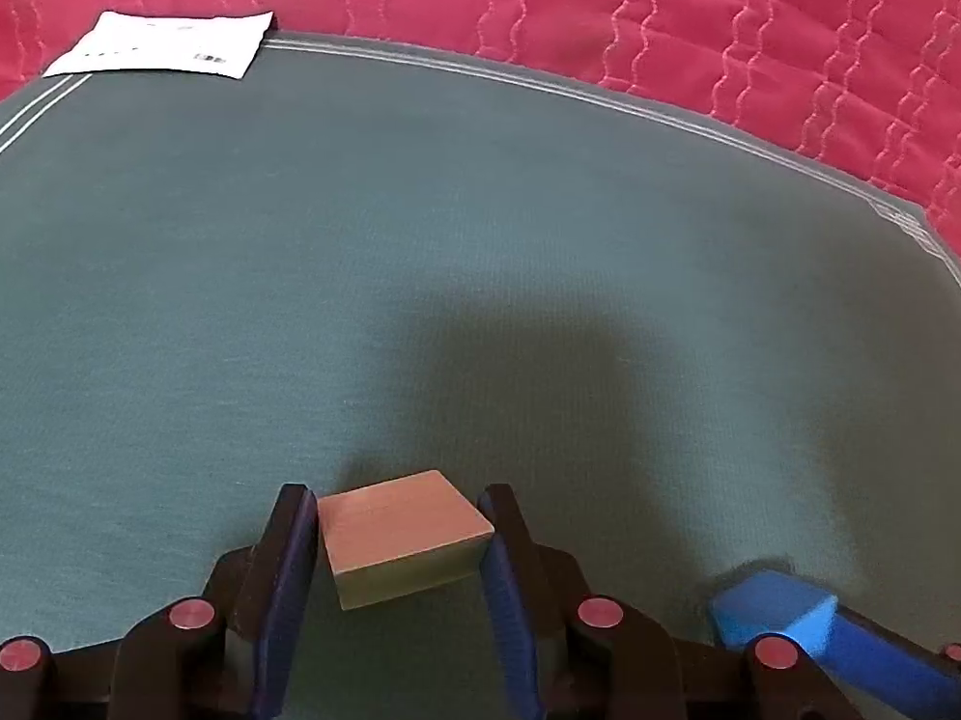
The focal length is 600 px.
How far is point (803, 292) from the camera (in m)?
0.266
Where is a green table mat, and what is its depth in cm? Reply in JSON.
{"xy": [206, 295], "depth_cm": 20.5}
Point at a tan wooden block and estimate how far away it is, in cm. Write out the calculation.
Pixel: (402, 536)
Edges: (326, 557), (484, 516)
Span in pixels = √((484 − 326)² + (557 − 516)²) = 163 px
Real span ≈ 3.2 cm
Distance = focal length × real span ÷ span in pixels = 600 × 3.2 ÷ 163 = 11.8 cm
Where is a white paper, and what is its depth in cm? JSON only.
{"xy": [166, 46], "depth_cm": 35.2}
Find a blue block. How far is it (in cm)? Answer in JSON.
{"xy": [772, 612], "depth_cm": 12.5}
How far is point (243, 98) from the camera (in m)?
0.317
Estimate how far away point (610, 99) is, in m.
0.396
